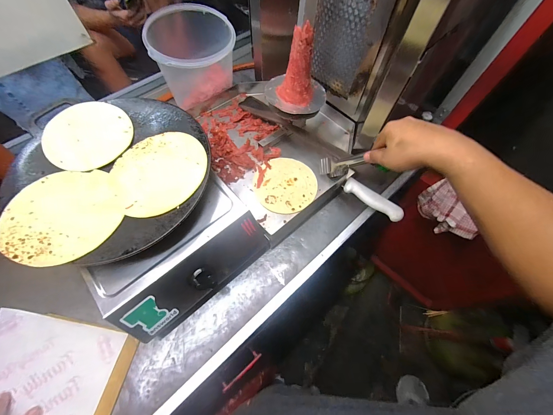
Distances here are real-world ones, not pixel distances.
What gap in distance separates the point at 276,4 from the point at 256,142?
0.296 m

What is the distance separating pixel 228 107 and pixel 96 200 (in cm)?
40.9

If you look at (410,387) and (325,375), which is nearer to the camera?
(410,387)

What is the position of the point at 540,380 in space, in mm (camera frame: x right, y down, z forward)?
(249, 162, 222)

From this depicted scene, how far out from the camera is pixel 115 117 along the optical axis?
46.3 cm

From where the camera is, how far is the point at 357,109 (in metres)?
0.569

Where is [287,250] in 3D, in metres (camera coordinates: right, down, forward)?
(0.023, 0.095, 0.517)

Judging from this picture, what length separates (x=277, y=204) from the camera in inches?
20.62

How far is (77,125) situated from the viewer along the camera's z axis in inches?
17.93

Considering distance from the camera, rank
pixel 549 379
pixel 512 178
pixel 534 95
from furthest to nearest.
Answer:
pixel 534 95, pixel 512 178, pixel 549 379

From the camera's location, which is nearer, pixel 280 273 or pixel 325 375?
pixel 280 273

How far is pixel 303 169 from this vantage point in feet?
1.861

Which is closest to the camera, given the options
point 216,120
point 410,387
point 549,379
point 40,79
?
point 549,379

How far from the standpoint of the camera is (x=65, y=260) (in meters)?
0.342

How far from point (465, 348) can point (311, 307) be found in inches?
26.84

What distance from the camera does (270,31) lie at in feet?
1.830

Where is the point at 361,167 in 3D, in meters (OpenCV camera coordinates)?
(0.208, -0.099, 0.580)

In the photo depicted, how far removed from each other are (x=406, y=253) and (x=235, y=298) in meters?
0.926

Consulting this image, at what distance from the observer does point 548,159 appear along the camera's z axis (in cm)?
40.3

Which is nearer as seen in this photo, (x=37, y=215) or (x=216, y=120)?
(x=37, y=215)

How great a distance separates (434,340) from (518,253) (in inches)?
38.06

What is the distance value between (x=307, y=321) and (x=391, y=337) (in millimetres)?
419

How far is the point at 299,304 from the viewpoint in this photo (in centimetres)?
134.7
